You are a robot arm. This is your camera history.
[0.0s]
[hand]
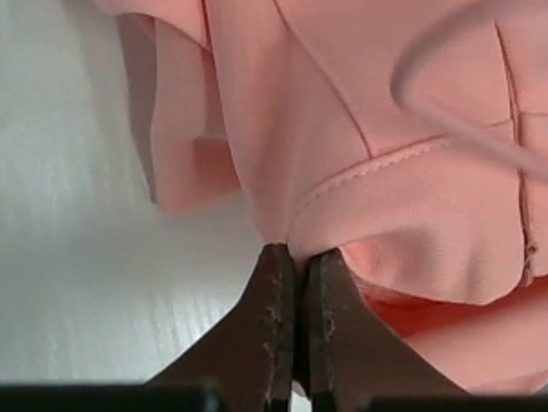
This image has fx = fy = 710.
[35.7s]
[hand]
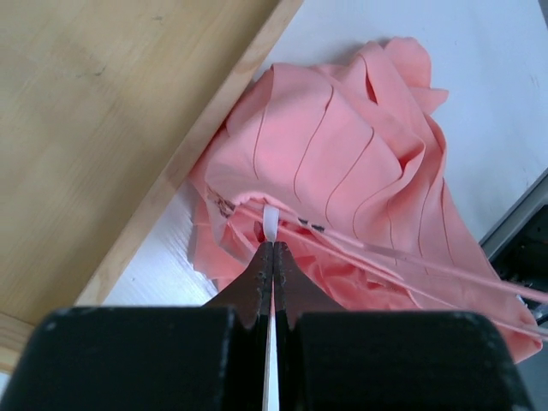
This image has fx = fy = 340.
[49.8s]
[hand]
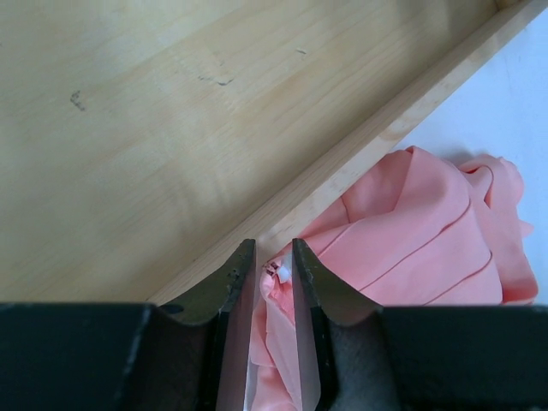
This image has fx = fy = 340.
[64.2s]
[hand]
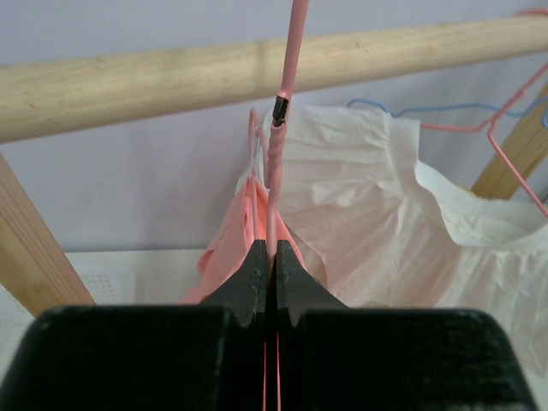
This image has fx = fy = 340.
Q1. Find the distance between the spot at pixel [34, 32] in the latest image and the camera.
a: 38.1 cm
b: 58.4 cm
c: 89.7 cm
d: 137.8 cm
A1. a

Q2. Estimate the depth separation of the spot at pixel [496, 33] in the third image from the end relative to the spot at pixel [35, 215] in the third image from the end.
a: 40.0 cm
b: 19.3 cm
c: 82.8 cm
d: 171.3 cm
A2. b

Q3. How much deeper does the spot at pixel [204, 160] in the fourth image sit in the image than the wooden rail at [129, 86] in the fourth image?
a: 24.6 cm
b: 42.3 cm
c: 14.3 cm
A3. b

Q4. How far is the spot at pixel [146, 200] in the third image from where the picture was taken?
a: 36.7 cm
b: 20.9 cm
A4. b

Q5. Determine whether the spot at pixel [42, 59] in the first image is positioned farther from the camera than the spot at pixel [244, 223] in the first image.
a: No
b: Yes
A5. a

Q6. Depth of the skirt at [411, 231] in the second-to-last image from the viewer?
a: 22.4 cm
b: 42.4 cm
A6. a

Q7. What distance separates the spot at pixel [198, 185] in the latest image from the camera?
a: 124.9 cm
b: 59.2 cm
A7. b

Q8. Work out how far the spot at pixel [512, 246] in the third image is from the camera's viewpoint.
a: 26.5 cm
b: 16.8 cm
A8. a

